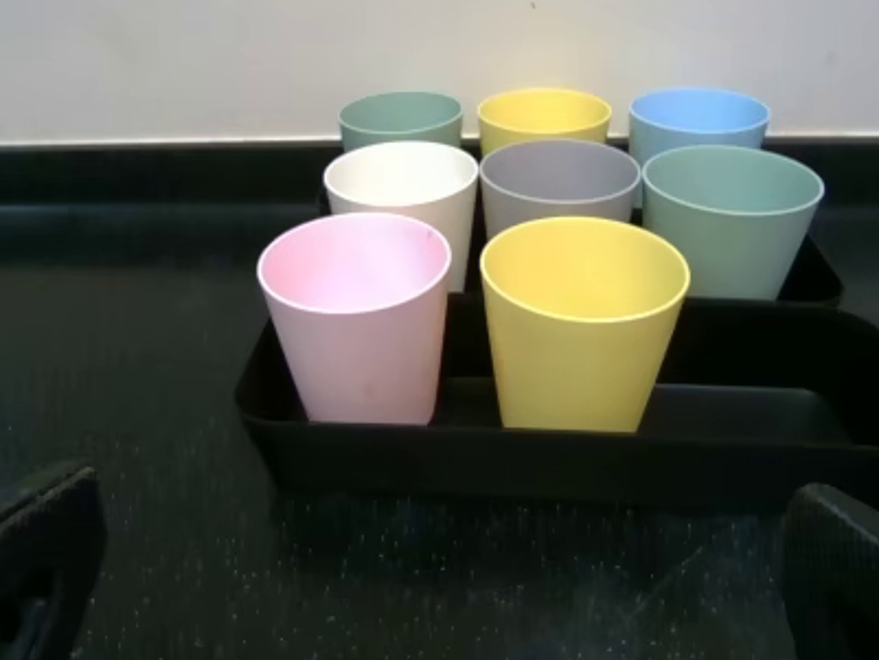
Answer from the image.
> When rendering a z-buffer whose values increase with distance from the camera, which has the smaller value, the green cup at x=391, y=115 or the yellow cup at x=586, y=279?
the yellow cup
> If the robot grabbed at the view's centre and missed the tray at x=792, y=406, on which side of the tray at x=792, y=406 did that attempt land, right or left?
left
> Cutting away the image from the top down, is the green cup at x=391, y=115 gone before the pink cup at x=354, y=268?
yes
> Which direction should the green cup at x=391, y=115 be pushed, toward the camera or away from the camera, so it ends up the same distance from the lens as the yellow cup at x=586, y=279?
toward the camera
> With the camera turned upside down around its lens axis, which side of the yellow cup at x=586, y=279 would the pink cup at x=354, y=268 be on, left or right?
right
